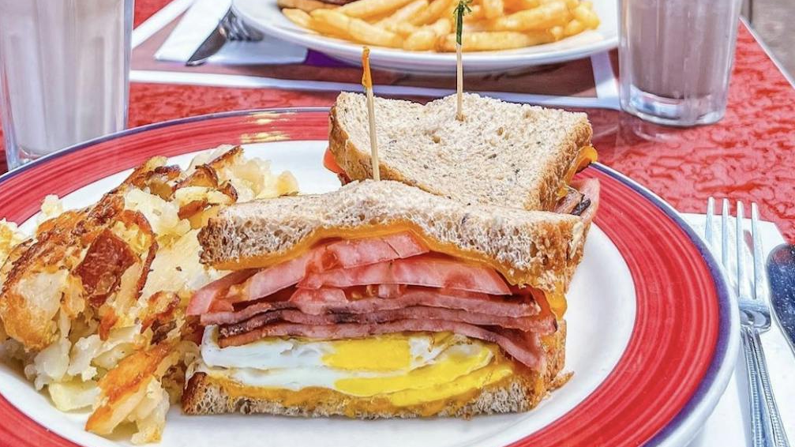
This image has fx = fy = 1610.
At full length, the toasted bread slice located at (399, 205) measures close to 0.130 m.
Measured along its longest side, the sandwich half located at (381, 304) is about 0.130 m.
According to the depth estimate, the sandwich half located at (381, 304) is 0.561 m from the camera.
